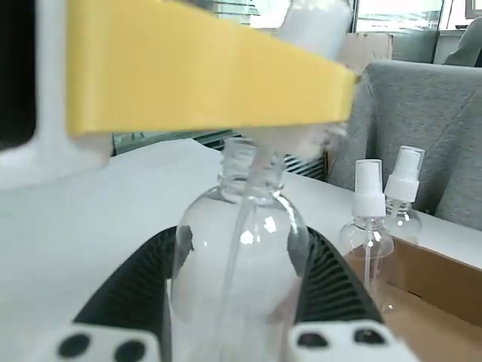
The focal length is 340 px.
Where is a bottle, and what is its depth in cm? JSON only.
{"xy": [265, 226], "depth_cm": 10.4}
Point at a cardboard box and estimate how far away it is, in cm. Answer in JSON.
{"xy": [434, 290], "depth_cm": 31.2}
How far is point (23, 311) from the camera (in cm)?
31.7
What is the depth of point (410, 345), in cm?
27.7
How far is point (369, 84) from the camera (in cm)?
53.1
